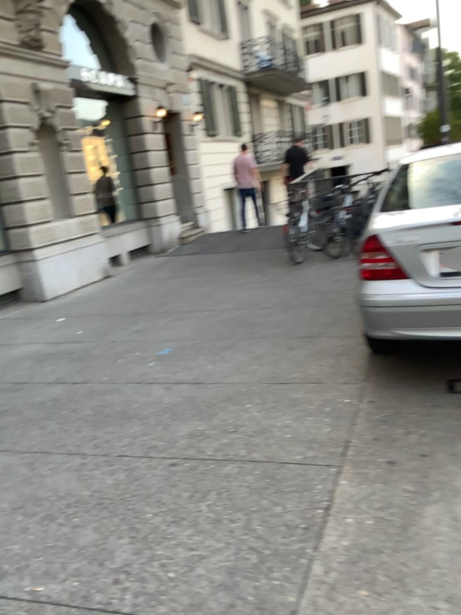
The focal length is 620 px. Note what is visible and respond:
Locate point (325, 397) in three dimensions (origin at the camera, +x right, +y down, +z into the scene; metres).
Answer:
(0.59, 0.56, 3.85)

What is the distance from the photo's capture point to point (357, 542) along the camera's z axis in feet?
7.66

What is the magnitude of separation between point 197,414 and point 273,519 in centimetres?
133

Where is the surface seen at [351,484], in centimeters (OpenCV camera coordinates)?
(54, 79, 276)

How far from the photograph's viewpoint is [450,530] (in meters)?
2.36

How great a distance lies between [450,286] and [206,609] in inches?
87.8

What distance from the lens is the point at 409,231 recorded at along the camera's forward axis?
3.52 m

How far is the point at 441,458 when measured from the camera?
2.92m

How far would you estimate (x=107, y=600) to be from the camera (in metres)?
2.17

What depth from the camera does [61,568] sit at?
2.39 meters

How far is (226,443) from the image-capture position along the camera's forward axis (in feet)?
11.0

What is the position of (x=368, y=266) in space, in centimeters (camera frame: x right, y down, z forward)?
(84, -25, 375)

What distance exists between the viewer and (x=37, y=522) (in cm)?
275

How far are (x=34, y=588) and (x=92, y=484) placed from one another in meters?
0.78

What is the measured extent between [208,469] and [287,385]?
1223 millimetres

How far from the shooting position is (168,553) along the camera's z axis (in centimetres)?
240

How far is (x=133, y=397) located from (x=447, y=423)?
6.74 ft
